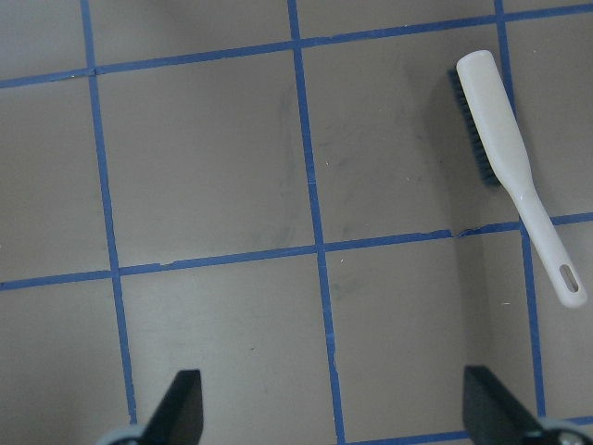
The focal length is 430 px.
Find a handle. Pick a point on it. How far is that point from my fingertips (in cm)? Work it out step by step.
Where the fingertips would meet: pixel (330, 378), depth ≈ 16.0 cm
Handle: pixel (567, 283), depth ≈ 41.4 cm
Forward = object depth − fingertip depth = 41.4 − 16.0 = 25.4 cm
Right of the fingertips ≈ 24.8 cm
Down from the fingertips ≈ -0.1 cm
Total distance = √(forward² + right² + down²) = √(25.4² + 24.8² + (-0.1)²) = 35.5 cm
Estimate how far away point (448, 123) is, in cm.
49.6
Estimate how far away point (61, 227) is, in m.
0.510
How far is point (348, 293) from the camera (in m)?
0.505
